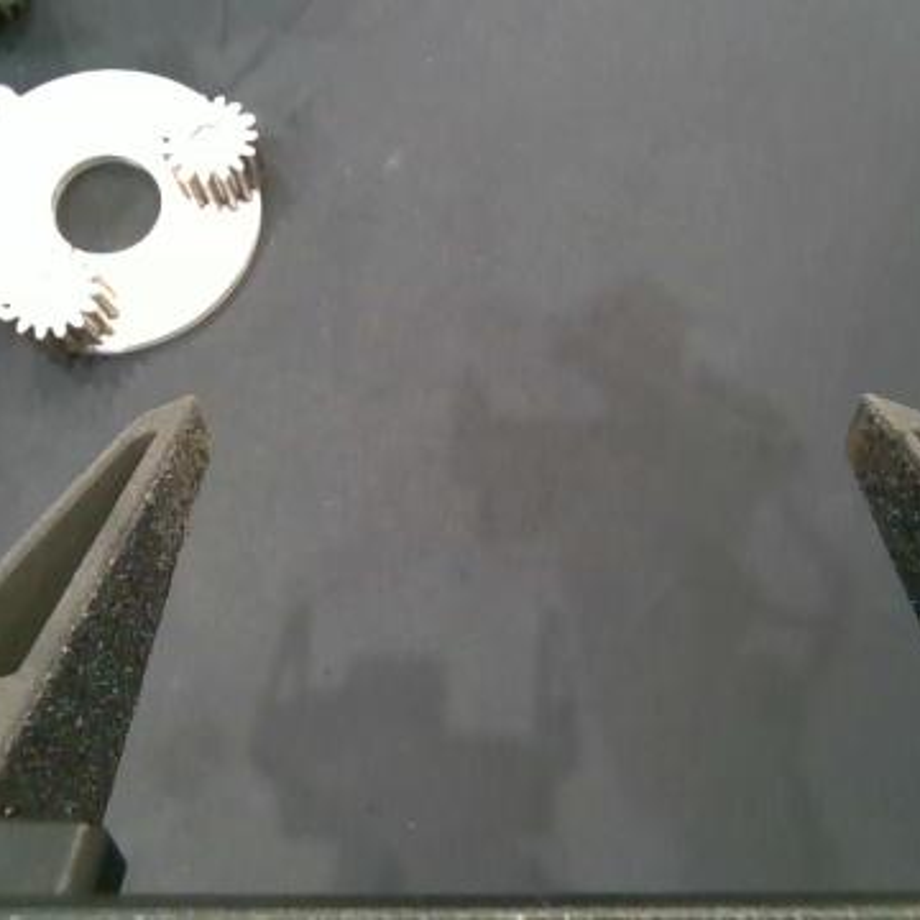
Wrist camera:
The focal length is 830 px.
Operator: Which side of the frame, right or left, holds the white round metal disc near column 95, row 118?
Robot: left
Operator: If you were aiming the camera, would you swing it left or right to put the white round metal disc near column 95, row 118 dead centre?
Robot: left
